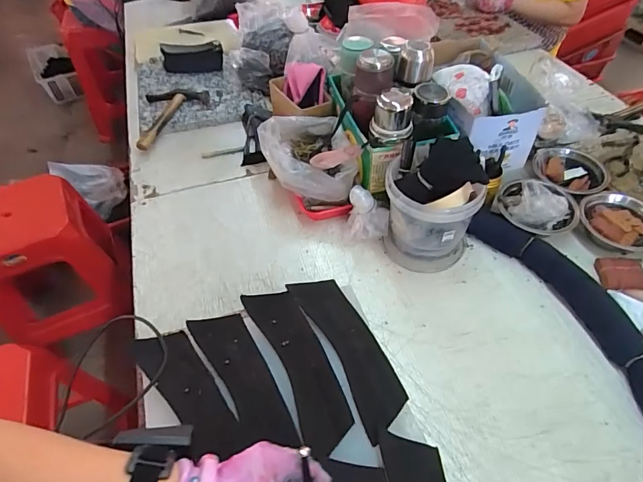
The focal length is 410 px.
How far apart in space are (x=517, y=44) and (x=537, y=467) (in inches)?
47.02

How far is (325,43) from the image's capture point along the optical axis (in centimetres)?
100.9

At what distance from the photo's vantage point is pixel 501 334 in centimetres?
62.0

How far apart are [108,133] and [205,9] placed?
1.227m

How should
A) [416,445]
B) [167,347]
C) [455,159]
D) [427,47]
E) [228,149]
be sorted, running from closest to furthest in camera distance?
[416,445] < [167,347] < [455,159] < [427,47] < [228,149]

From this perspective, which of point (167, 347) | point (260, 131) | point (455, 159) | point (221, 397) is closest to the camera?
point (221, 397)

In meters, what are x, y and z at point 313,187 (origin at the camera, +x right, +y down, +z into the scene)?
(-0.014, -0.098, 0.764)

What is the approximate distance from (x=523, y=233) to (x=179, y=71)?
102.4cm

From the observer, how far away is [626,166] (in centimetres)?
80.4

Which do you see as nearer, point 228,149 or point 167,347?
point 167,347

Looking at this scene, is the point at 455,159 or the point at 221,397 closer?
the point at 221,397

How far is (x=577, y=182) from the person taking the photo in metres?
0.809

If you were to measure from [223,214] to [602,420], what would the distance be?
0.716 meters

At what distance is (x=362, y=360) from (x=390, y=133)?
39.4 centimetres

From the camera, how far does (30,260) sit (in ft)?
3.910

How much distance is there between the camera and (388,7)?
999mm

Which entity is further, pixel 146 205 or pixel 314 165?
pixel 146 205

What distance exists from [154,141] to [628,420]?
104.3cm

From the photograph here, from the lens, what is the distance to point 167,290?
27.87 inches

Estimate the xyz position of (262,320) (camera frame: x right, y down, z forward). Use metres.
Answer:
(-0.079, 0.108, 0.568)

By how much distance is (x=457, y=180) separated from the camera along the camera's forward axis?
2.063ft

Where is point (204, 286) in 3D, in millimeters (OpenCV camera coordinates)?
(-196, 76, 708)

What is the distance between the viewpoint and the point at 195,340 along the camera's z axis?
1.833 ft
